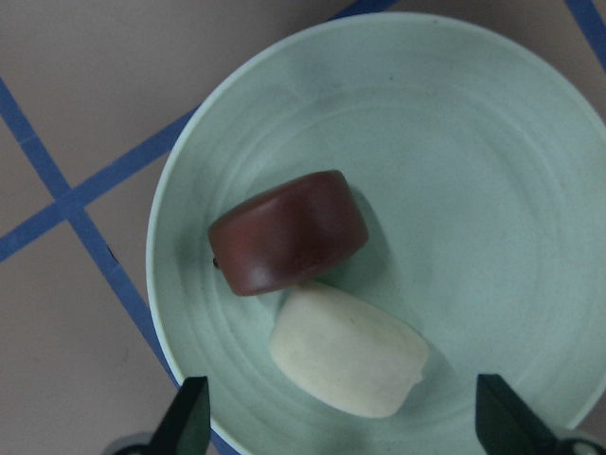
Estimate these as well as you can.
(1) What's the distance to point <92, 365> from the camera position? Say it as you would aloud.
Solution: Twenty-one centimetres.
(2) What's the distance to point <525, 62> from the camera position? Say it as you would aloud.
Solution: Seventeen centimetres.
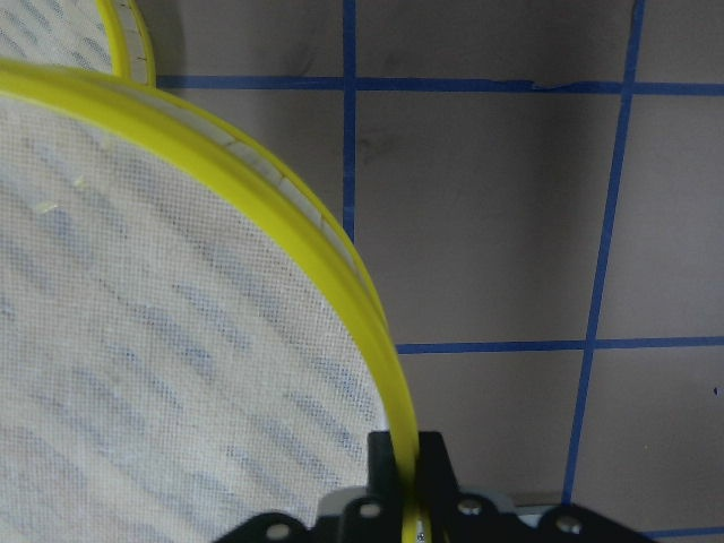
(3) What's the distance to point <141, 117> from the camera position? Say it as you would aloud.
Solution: Eleven centimetres.
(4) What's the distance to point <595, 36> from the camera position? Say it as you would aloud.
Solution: Forty-two centimetres.
